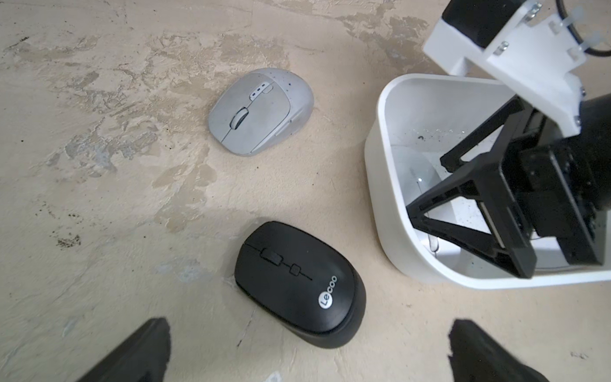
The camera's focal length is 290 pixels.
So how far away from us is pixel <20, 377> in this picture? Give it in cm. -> 17.8 centimetres.
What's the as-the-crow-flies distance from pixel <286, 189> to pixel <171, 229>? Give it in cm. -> 9.1 centimetres.
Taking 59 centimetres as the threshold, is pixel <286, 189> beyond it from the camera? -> Nope.
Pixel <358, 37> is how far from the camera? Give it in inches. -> 13.3 inches.
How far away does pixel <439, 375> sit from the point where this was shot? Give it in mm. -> 218 millimetres.
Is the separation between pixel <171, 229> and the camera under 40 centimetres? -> Yep.
